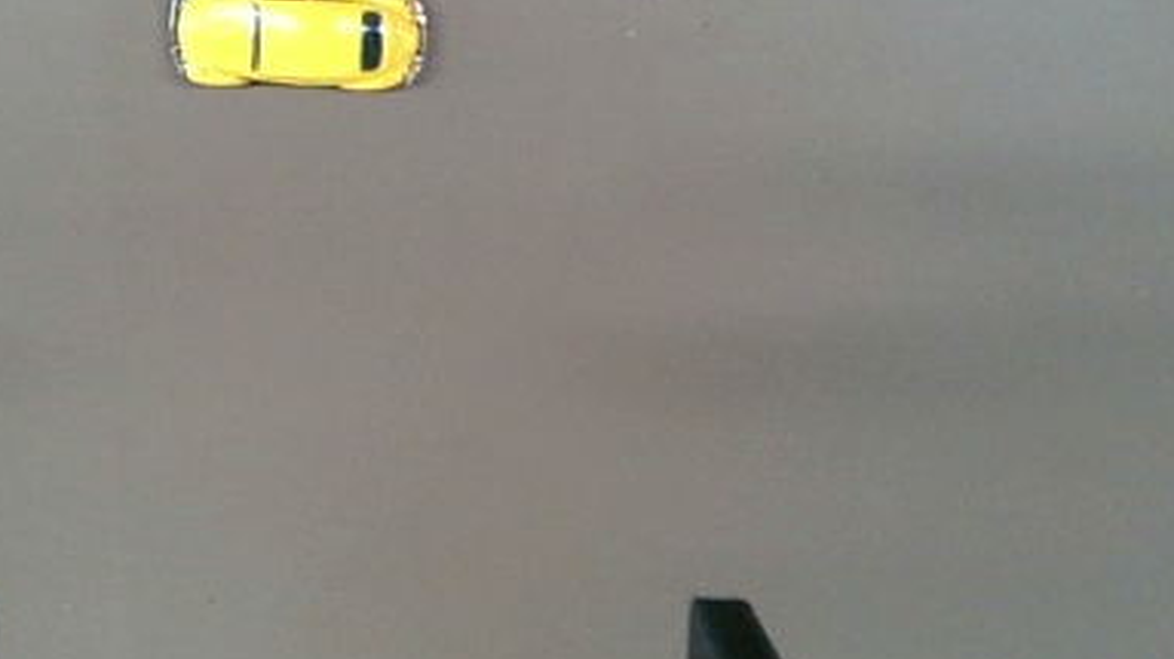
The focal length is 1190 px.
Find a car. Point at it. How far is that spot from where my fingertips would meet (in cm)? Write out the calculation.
Where the fingertips would meet: pixel (349, 623), depth ≈ 16.4 cm
Car: pixel (240, 32), depth ≈ 50.8 cm
Forward = object depth − fingertip depth = 50.8 − 16.4 = 34.4 cm
Right of the fingertips ≈ -6.9 cm
Down from the fingertips ≈ -12.8 cm
Distance = √(forward² + right² + down²) = √(34.4² + (-6.9)² + (-12.8)²) = 37.3 cm
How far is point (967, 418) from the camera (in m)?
0.585
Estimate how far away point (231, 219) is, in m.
0.558
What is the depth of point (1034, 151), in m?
0.555
